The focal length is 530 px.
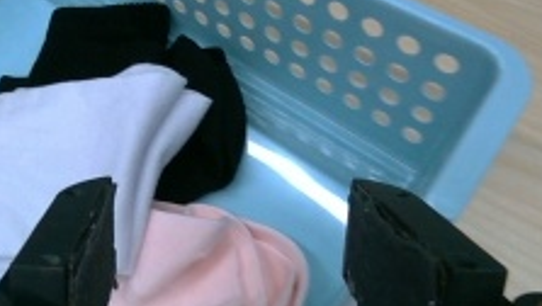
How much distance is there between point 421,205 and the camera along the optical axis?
0.304 ft

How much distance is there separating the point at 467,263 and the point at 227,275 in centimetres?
14.8

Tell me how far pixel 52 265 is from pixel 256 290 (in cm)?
14.7

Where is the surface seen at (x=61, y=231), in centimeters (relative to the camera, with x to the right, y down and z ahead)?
(-3.2, 1.2, 7.6)

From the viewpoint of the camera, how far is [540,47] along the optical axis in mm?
293

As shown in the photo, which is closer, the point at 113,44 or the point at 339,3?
the point at 339,3

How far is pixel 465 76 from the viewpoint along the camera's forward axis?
200 millimetres

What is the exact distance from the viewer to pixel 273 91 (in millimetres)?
276

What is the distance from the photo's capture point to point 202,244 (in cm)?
20.9

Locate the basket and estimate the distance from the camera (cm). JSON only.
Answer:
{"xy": [402, 52], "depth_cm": 21.1}

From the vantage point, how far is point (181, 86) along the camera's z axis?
227 millimetres

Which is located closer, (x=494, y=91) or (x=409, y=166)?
(x=494, y=91)

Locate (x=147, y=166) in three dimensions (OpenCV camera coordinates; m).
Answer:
(-0.052, 0.006, 0.215)

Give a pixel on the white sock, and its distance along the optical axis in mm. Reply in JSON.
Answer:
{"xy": [23, 171], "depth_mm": 219}

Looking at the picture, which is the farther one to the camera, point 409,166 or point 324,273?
point 409,166

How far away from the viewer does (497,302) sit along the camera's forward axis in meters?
0.07

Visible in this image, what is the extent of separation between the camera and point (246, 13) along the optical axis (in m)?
0.25

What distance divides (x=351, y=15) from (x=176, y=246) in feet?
0.37

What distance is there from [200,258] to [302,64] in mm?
102
